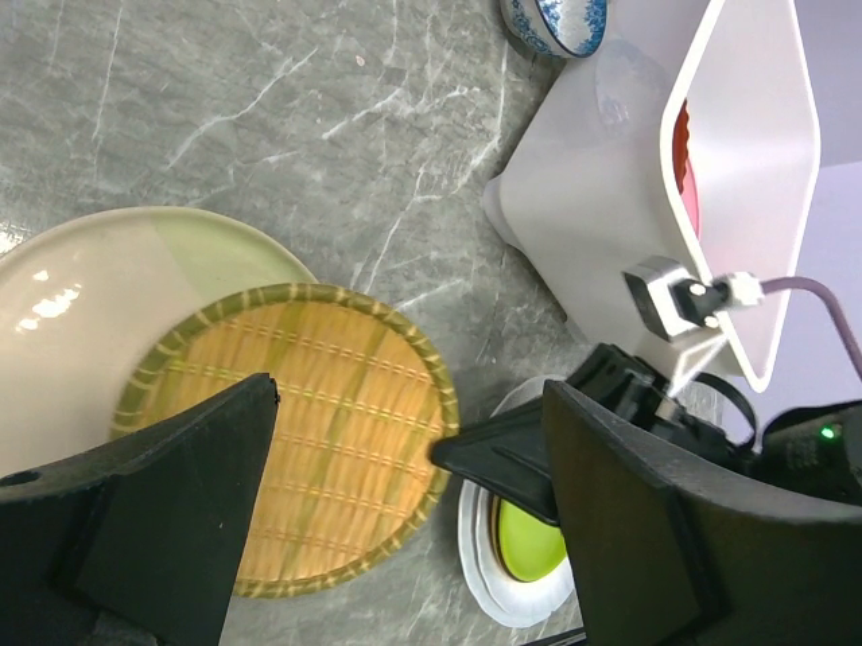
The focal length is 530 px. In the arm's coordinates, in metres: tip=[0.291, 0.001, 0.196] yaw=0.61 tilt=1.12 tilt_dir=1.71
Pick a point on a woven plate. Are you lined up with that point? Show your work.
Woven plate: pixel (352, 483)
Going straight down, the gripper lands at: (216, 371)
Error right in the picture ≈ 0.073 m
Error up in the picture ≈ -0.063 m
Picture right, in the arm's axes = (cos(yaw), sin(yaw)) = (cos(0.61), sin(0.61)) = (0.820, 0.573)
Picture up, in the arm's axes = (-sin(yaw), cos(yaw)) = (-0.573, 0.820)
Move = error right × picture right + error up × picture up = 0.073 × (0.820, 0.573) + (-0.063) × (-0.573, 0.820) = (0.096, -0.010) m
Goal = tip + move = (0.291, 0.001) + (0.096, -0.010) = (0.387, -0.009) m
Distance to move = √(0.096² + (-0.010)²) = 0.097 m
Lined up (within 0.02 m)? 0.097 ≥ 0.02, so no
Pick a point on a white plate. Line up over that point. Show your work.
White plate: pixel (103, 283)
Going straight down, the gripper lands at: (216, 371)
Error right in the picture ≈ -0.044 m
Error up in the picture ≈ 0.042 m
Picture right, in the arm's axes = (cos(yaw), sin(yaw)) = (cos(0.61), sin(0.61)) = (0.820, 0.573)
Picture up, in the arm's axes = (-sin(yaw), cos(yaw)) = (-0.573, 0.820)
Move = error right × picture right + error up × picture up = -0.044 × (0.820, 0.573) + 0.042 × (-0.573, 0.820) = (-0.060, 0.009) m
Goal = tip + move = (0.291, 0.001) + (-0.060, 0.009) = (0.231, 0.010) m
Distance to move = √((-0.060)² + 0.009²) = 0.061 m
Lined up to begin with (within 0.02 m)? 0.061 ≥ 0.02, so no
